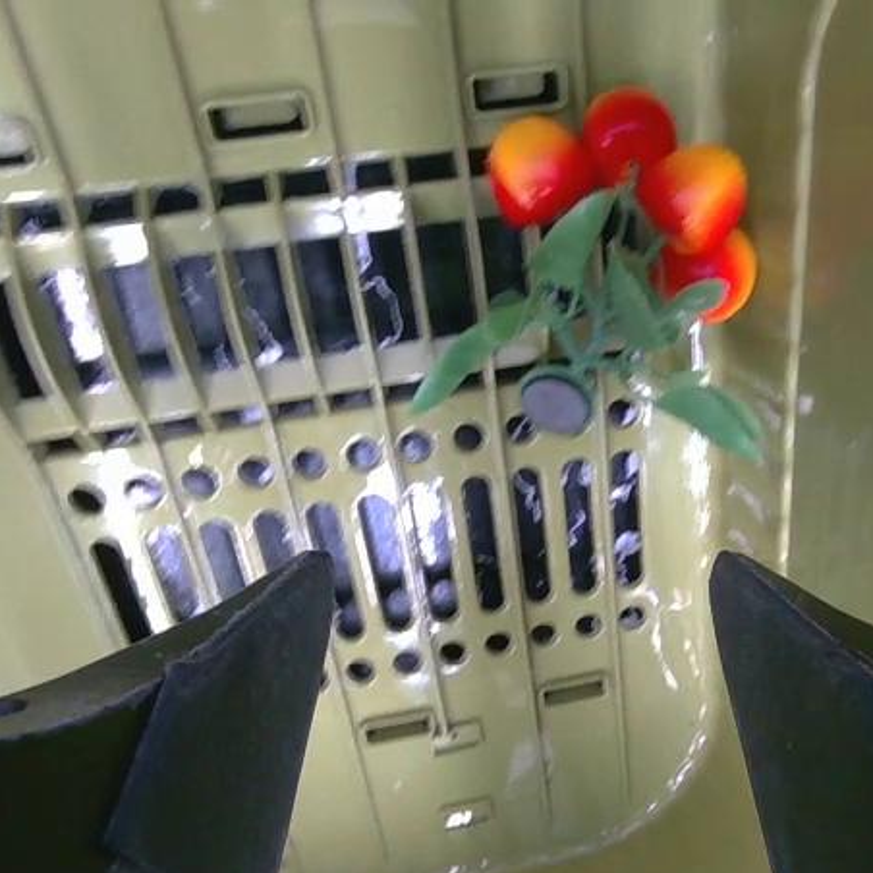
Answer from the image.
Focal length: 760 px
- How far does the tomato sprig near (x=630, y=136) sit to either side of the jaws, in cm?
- 2.6 centimeters to the right, more or less.
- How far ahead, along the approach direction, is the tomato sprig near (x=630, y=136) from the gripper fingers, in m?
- 0.096 meters more.
